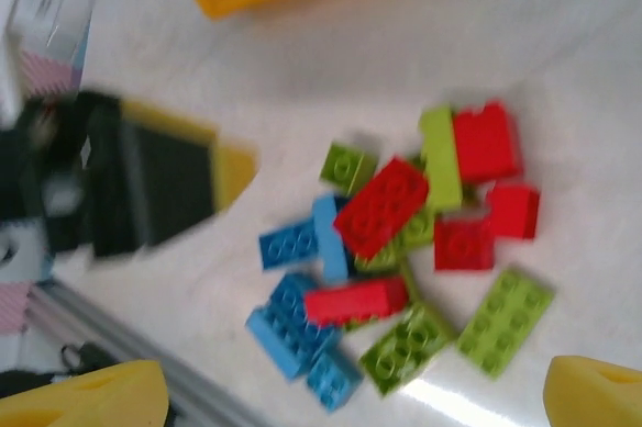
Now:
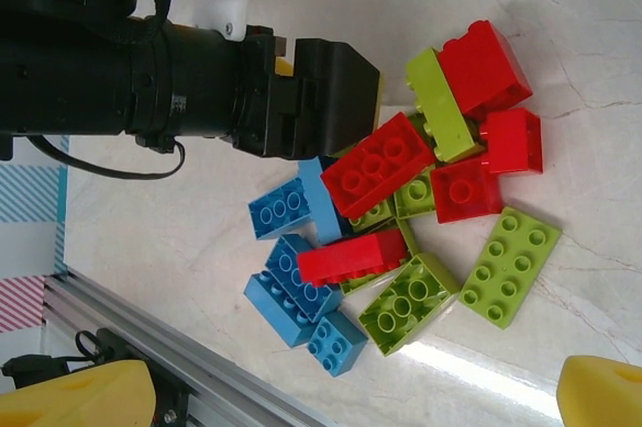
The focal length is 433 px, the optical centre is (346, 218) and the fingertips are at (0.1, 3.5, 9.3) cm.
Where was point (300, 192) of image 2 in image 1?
[311, 232]
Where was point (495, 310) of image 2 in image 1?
[488, 361]
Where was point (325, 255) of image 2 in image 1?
[332, 297]
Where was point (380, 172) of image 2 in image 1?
[390, 222]
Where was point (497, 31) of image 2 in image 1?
[507, 111]
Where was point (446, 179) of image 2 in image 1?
[448, 232]
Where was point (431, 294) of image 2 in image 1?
[429, 342]
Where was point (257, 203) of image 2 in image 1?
[268, 237]
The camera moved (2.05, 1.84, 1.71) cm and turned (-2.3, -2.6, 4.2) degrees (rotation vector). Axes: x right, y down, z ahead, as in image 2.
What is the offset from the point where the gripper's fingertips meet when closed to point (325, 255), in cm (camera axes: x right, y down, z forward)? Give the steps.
Same point in image 1: (332, 297)
Lens distortion: small
With the camera's turn undone = (332, 297) rotated by (2.3, 2.6, -4.2) degrees = (357, 279)
Parallax in x = 357 − 325 = 32 px
Pixels from centre = 357 − 346 = 11 px
Depth = (focal length × move right − pixels from centre × move ahead) ÷ parallax = (433 × 2.05 − 11 × 1.71) ÷ 32 = (887.65 − 18.81) ÷ 32 = 868.84 ÷ 32 = 27.2 cm
Right of the camera = (x − centre x) × depth ÷ focal length = (325 − 346) × 27.2 ÷ 433 = -1.3 cm
Down from the camera = (y − centre y) × depth ÷ focal length = (255 − 218) × 27.2 ÷ 433 = 2.3 cm
Offset = (right, down, depth) − fingertips = (-1.3, 2.3, 27.2) − (0.1, 3.5, 9.3) = (-1.4, -1.2, 17.9) cm
If I closed now, would that point be between the fingertips? no
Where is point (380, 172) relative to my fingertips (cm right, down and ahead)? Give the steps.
Same point in image 1: (390, 222)
Lens distortion: small
With the camera's turn undone = (390, 222) rotated by (2.3, 2.6, -4.2) degrees = (410, 201)
Parallax in x = 410 − 380 = 30 px
Pixels from centre = 410 − 346 = 64 px
Depth = (focal length × move right − pixels from centre × move ahead) ÷ parallax = (433 × 2.05 − 64 × 1.71) ÷ 30 = (887.65 − 109.44) ÷ 30 = 778.21 ÷ 30 = 25.9 cm
Right of the camera = (x − centre x) × depth ÷ focal length = (380 − 346) × 25.9 ÷ 433 = 2.0 cm
Down from the camera = (y − centre y) × depth ÷ focal length = (172 − 218) × 25.9 ÷ 433 = -2.8 cm
Offset = (right, down, depth) − fingertips = (2.0, -2.8, 25.9) − (0.1, 3.5, 9.3) = (1.9, -6.3, 16.6) cm
If I closed now, would that point be between the fingertips? no
